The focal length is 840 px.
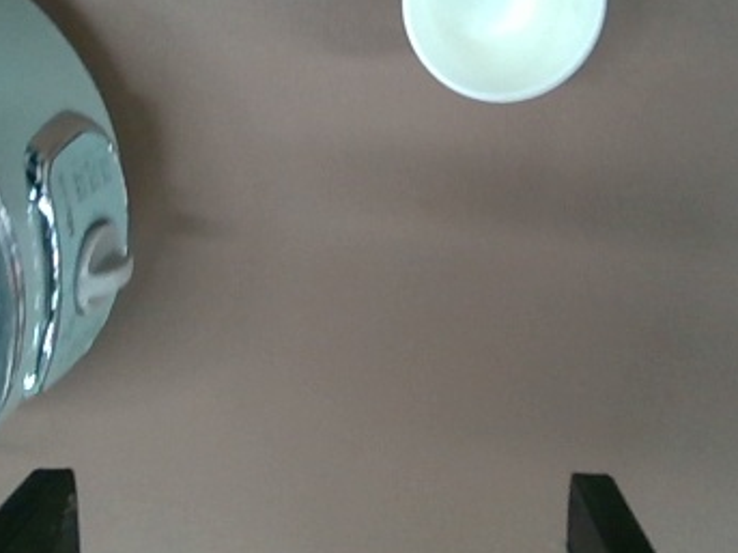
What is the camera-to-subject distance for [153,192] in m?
0.433

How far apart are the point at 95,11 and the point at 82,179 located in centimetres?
10.4

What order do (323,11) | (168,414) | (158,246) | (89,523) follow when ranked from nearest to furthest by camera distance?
(323,11) < (158,246) < (168,414) < (89,523)

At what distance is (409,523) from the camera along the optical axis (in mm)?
515

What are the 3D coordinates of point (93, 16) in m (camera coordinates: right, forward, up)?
(-0.134, 0.397, 0.127)

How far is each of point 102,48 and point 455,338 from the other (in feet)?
0.782

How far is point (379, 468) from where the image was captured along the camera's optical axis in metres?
0.500

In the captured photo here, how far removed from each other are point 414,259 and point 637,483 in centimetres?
19.3

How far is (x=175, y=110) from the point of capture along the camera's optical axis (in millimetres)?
415

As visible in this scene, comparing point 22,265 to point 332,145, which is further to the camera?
point 332,145

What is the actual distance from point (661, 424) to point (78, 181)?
34.0 cm

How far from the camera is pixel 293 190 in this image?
43.0cm

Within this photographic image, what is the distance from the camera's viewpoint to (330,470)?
50.1 centimetres

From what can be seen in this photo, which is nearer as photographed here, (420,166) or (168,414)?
(420,166)

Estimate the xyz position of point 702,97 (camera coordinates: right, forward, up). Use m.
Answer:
(0.164, 0.402, 0.088)

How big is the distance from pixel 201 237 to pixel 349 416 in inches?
5.26

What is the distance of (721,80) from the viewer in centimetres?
39.8

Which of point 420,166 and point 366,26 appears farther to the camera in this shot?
point 420,166

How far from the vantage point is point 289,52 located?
1.314 feet

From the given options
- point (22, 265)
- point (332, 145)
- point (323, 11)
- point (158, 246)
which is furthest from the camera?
point (158, 246)

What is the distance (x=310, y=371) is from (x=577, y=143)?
19.2cm

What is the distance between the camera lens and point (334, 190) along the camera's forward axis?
42.9cm

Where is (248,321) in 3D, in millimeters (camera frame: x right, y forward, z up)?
(-66, 463, -24)
